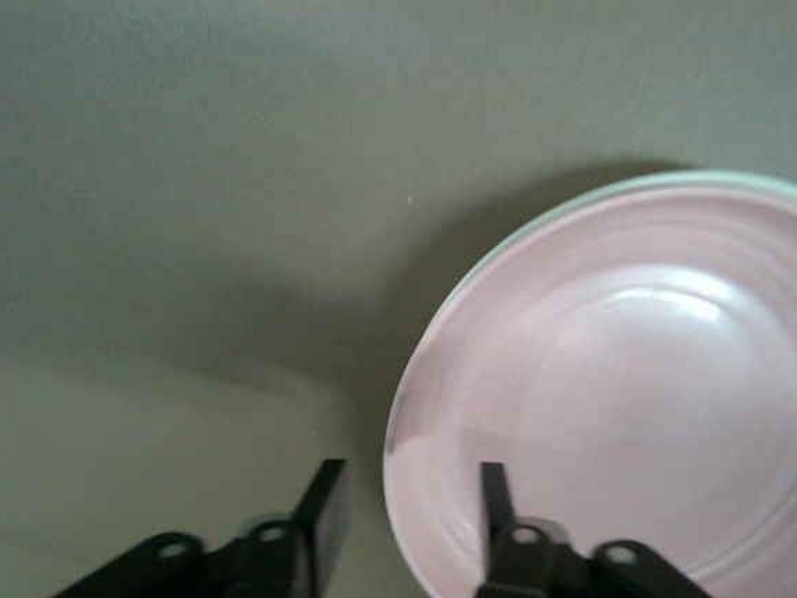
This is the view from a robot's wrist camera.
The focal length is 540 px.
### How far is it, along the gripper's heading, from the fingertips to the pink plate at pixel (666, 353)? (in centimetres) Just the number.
3.6

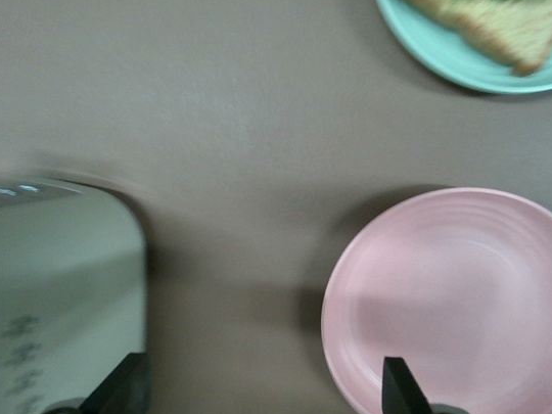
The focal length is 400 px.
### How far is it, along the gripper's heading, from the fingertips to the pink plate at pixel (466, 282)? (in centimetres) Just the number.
13.2

